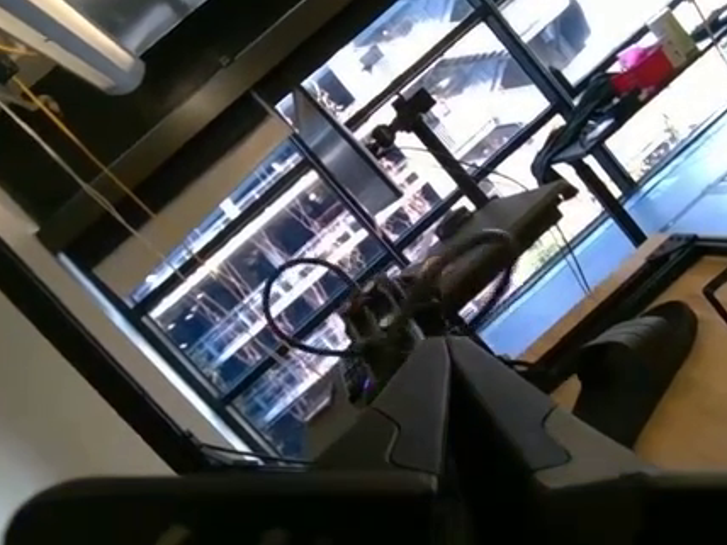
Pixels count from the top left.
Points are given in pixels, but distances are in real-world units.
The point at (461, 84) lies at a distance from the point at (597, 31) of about ninety-eight centimetres.
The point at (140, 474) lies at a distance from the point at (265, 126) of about two hundred twenty centimetres.
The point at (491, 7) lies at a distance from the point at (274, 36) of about one hundred thirty-nine centimetres.
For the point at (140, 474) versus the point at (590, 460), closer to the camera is the point at (590, 460).
